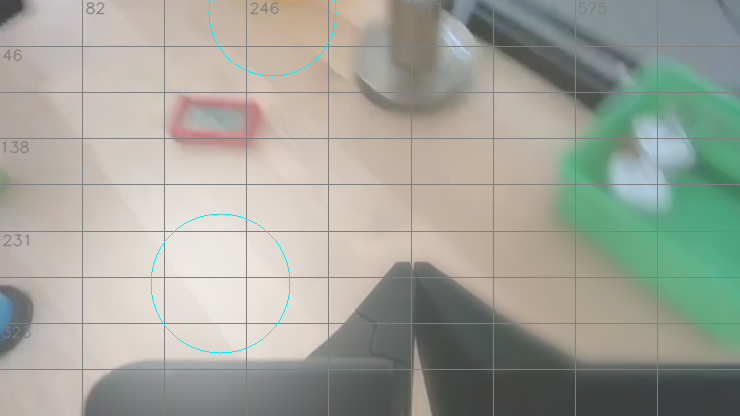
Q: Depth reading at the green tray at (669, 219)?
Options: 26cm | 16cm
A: 26cm
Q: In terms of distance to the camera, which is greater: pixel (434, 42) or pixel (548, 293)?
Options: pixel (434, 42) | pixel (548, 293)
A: pixel (434, 42)
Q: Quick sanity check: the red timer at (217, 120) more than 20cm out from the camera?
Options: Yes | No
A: Yes
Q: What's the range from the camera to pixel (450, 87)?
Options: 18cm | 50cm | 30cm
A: 30cm
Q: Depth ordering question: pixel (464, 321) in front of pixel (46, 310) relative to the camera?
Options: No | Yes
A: Yes
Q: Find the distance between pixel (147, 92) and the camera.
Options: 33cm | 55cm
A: 33cm
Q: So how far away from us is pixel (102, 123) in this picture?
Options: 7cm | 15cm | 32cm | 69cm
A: 32cm
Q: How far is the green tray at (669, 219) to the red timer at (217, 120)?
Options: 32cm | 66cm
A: 32cm
